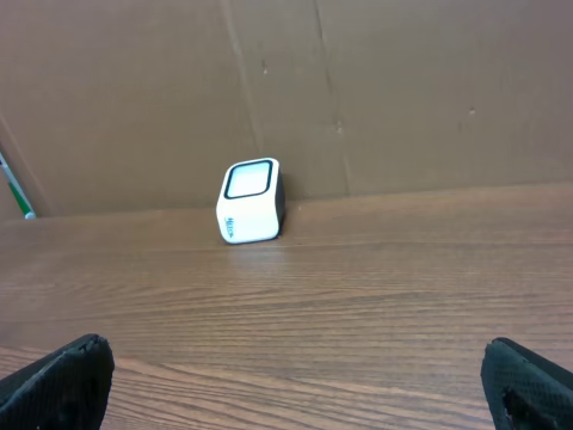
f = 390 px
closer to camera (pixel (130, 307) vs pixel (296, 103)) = pixel (130, 307)
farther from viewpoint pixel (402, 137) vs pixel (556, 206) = pixel (402, 137)
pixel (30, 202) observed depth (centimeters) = 100.2
